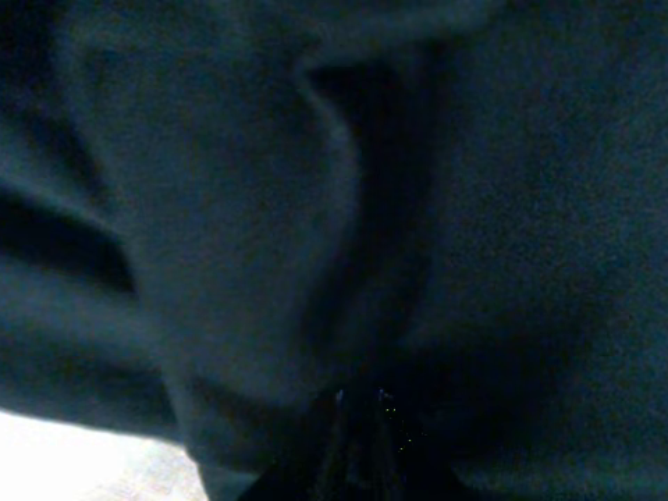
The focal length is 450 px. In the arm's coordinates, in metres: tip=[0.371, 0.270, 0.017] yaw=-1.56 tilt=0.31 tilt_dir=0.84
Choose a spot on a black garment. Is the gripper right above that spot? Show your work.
Black garment: pixel (273, 201)
Spot straight below the gripper: (372, 378)
Error right in the picture ~ -0.022 m
Error up in the picture ~ 0.043 m
Picture right, in the arm's axes = (cos(yaw), sin(yaw)) = (cos(-1.56), sin(-1.56)) = (0.011, -1.000)
Picture up, in the arm's axes = (-sin(yaw), cos(yaw)) = (1.000, 0.011)
Move = error right * picture right + error up * picture up = -0.022 * (0.011, -1.000) + 0.043 * (1.000, 0.011) = (0.043, 0.022) m
Target = tip + move = (0.371, 0.270) + (0.043, 0.022) = (0.414, 0.292) m
Distance to move = sqrt(0.043**2 + 0.022**2) = 0.048 m
Lined up (within 0.02 m)? 0.048 >= 0.02, so no
